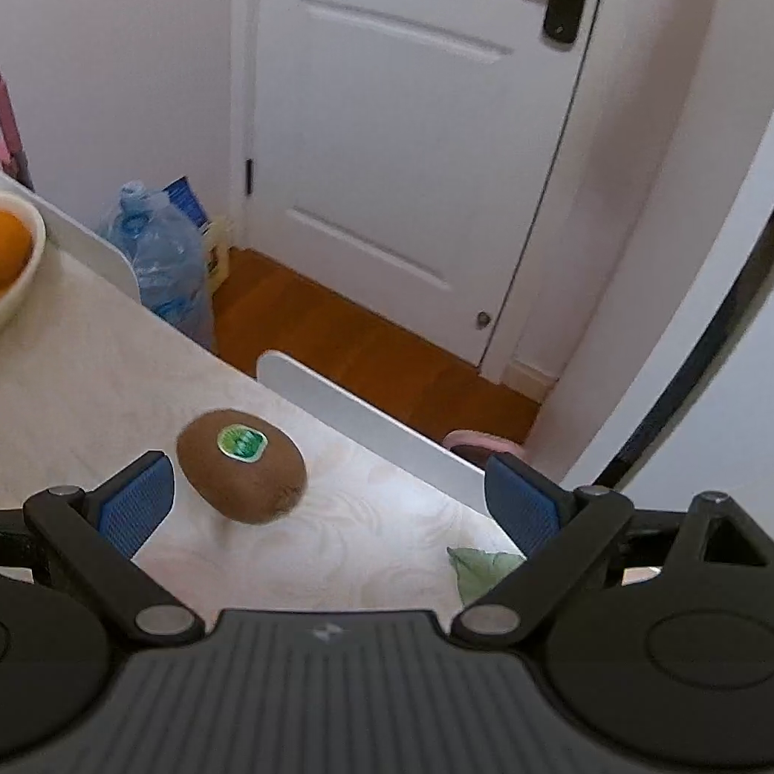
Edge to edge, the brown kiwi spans 62 millimeters.
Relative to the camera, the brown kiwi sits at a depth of 233 millimeters.
